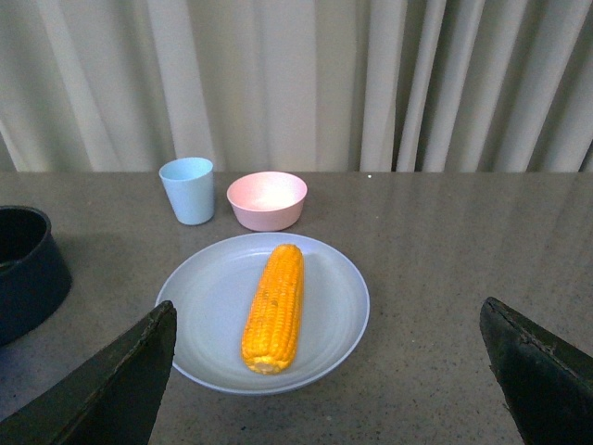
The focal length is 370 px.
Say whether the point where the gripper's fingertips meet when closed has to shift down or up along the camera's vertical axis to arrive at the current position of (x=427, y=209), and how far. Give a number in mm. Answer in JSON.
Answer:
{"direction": "up", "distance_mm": 51}

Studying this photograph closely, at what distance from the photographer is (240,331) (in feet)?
1.265

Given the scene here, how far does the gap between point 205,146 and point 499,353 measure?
2.173ft

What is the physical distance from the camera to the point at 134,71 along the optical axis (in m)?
0.635

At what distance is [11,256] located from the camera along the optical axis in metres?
0.478

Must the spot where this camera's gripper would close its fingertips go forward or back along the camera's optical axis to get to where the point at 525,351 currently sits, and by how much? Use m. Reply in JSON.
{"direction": "back", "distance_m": 0.019}

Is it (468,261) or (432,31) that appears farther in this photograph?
(432,31)

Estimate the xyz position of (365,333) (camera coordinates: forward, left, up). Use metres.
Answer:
(0.387, -0.072, -0.112)

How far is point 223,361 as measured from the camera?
14.02 inches

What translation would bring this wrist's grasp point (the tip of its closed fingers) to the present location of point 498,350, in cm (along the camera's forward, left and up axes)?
(-0.9, -4.3, -0.9)

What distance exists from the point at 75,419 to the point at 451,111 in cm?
68.3

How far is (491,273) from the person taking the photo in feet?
1.528

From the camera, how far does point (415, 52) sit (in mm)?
594

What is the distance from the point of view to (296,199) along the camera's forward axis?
580mm

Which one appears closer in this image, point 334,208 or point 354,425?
point 354,425

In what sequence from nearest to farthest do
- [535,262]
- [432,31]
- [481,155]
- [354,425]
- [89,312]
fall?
[354,425] < [89,312] < [535,262] < [432,31] < [481,155]

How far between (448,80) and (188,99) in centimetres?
43.9

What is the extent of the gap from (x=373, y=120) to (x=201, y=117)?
305 millimetres

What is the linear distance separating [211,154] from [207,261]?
0.304 m

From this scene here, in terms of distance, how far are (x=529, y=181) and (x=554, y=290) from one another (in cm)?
31.9

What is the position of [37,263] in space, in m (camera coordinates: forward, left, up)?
(0.390, 0.277, -0.039)

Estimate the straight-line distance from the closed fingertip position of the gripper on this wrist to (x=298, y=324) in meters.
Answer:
0.277

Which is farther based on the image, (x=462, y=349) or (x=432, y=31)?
(x=432, y=31)

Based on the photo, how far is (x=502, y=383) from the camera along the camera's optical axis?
0.298ft

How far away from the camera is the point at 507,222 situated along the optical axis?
564 mm

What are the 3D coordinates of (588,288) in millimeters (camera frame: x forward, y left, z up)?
(441, -353, -75)

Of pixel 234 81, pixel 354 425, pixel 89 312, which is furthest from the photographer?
pixel 234 81
